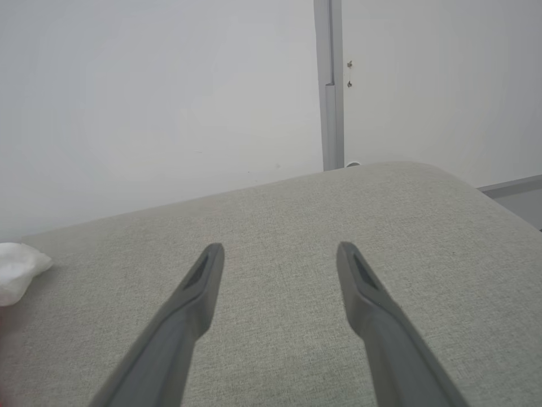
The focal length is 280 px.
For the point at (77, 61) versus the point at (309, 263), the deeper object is the point at (77, 61).
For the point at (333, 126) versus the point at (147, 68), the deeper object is the point at (333, 126).
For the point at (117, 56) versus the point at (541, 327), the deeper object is the point at (117, 56).
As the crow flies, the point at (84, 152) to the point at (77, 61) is 159 mm.
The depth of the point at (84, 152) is 524 mm.
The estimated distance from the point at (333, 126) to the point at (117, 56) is 436 mm.
